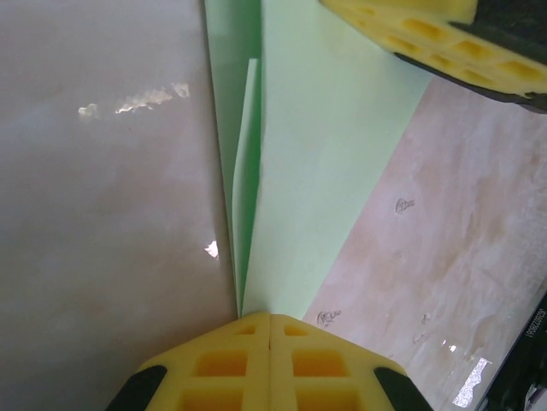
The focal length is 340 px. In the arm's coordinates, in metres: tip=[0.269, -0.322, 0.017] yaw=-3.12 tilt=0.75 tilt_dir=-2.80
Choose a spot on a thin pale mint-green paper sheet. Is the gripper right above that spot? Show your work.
Thin pale mint-green paper sheet: pixel (340, 98)
Going straight down, the gripper lands at: (262, 325)
Gap right in the picture ≈ 0.027 m
Gap up in the picture ≈ 0.063 m
Picture right, in the arm's axes = (cos(yaw), sin(yaw)) = (cos(-3.12), sin(-3.12)) = (-1.000, -0.022)
Picture up, in the arm's axes = (-sin(yaw), cos(yaw)) = (0.022, -1.000)
Move = gap right * picture right + gap up * picture up = 0.027 * (-1.000, -0.022) + 0.063 * (0.022, -1.000) = (-0.026, -0.064) m
Target = tip + move = (0.269, -0.322) + (-0.026, -0.064) = (0.243, -0.386) m
Distance to move = sqrt((-0.026)^2 + (-0.064)^2) = 0.069 m
Lined up (within 0.02 m)? 0.069 >= 0.02, so no
